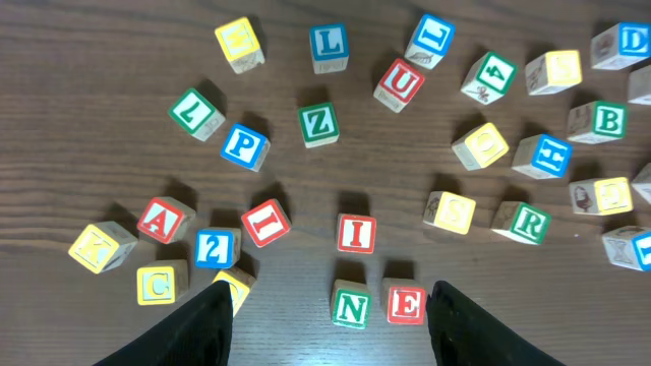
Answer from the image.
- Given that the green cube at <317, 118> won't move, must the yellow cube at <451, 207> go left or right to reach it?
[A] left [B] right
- A
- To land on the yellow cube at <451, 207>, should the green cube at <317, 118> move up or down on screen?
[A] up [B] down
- B
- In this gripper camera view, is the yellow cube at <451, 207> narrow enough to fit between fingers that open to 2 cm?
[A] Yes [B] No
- B
